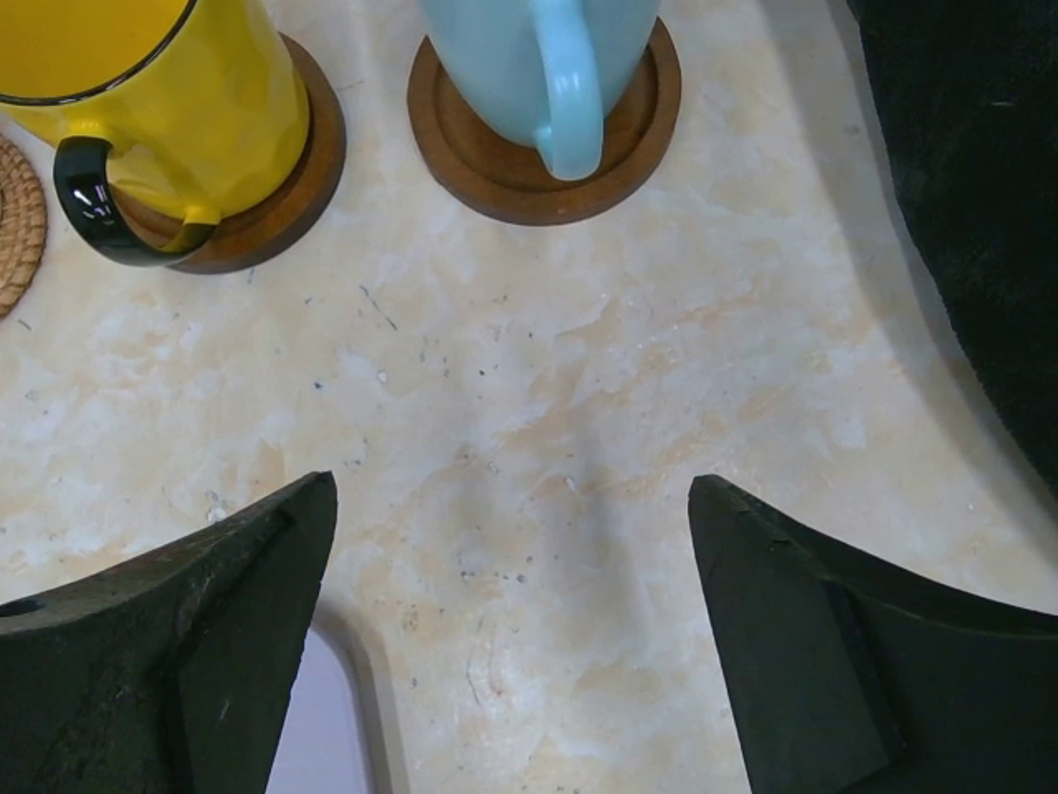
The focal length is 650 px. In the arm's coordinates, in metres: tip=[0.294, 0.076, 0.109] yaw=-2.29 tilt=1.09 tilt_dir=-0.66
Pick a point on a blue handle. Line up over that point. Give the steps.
Blue handle: at (567, 141)
Going straight down, the gripper lands at: (542, 510)
Gap right in the picture ≈ 0.013 m
Gap up in the picture ≈ 0.087 m
Picture right, in the arm's axes = (cos(yaw), sin(yaw)) = (cos(-2.29), sin(-2.29)) = (-0.659, -0.752)
Picture up, in the arm's axes = (-sin(yaw), cos(yaw)) = (0.752, -0.659)
Move = gap right × picture right + gap up × picture up = 0.013 × (-0.659, -0.752) + 0.087 × (0.752, -0.659) = (0.057, -0.067) m
Goal = tip + move = (0.294, 0.076) + (0.057, -0.067) = (0.351, 0.009) m
Length of the move = √(0.057² + (-0.067)²) = 0.088 m
Lined up before moving (within 0.02 m)? 0.088 ≥ 0.02, so no
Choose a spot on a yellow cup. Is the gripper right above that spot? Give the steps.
Yellow cup: at (162, 100)
Going straight down, the gripper lands at: (542, 510)
Gap right in the picture ≈ -0.105 m
Gap up in the picture ≈ 0.114 m
Picture right, in the arm's axes = (cos(yaw), sin(yaw)) = (cos(-2.29), sin(-2.29)) = (-0.659, -0.752)
Picture up, in the arm's axes = (-sin(yaw), cos(yaw)) = (0.752, -0.659)
Move = gap right × picture right + gap up × picture up = -0.105 × (-0.659, -0.752) + 0.114 × (0.752, -0.659) = (0.155, 0.004) m
Goal = tip + move = (0.294, 0.076) + (0.155, 0.004) = (0.449, 0.080) m
Length of the move = √(0.155² + 0.004²) = 0.155 m
Lined up (within 0.02 m)? 0.155 ≥ 0.02, so no
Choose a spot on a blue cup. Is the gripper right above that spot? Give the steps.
Blue cup: at (519, 62)
Going straight down, the gripper lands at: (542, 510)
Gap right in the picture ≈ -0.001 m
Gap up in the picture ≈ 0.121 m
Picture right, in the arm's axes = (cos(yaw), sin(yaw)) = (cos(-2.29), sin(-2.29)) = (-0.659, -0.752)
Picture up, in the arm's axes = (-sin(yaw), cos(yaw)) = (0.752, -0.659)
Move = gap right × picture right + gap up × picture up = -0.001 × (-0.659, -0.752) + 0.121 × (0.752, -0.659) = (0.092, -0.079) m
Goal = tip + move = (0.294, 0.076) + (0.092, -0.079) = (0.386, -0.003) m
Length of the move = √(0.092² + (-0.079)²) = 0.121 m
Lined up (within 0.02 m)? 0.121 ≥ 0.02, so no
